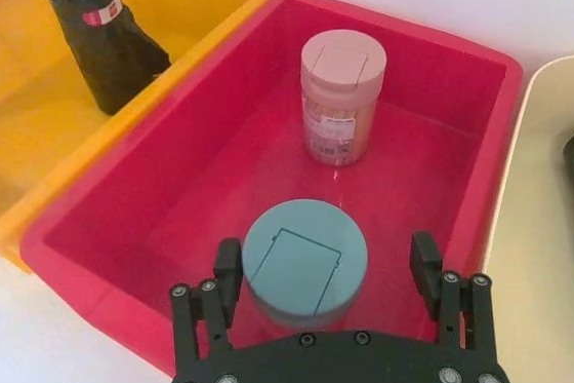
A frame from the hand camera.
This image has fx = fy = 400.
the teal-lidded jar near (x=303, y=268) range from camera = 154 mm.
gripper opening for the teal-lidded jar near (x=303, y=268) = 50 mm.
